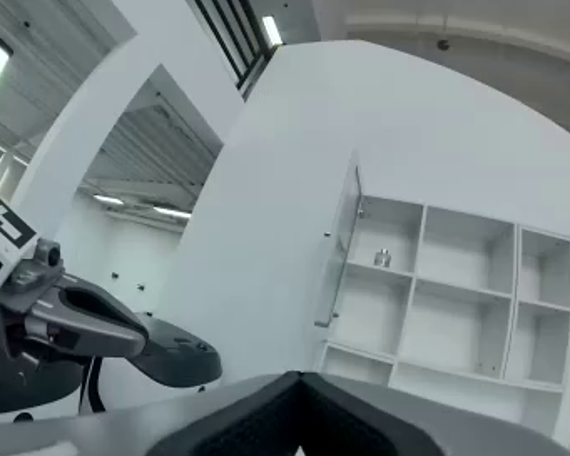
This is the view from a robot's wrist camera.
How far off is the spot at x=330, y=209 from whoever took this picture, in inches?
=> 52.3in or so.
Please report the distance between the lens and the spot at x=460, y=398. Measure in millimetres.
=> About 783mm.
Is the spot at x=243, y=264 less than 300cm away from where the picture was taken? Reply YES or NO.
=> YES
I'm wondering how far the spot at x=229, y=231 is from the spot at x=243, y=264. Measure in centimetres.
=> Straight line: 24.0cm.
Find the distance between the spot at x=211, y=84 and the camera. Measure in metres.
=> It's roughly 1.619m from the lens.
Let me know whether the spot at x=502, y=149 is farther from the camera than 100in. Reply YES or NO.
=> NO
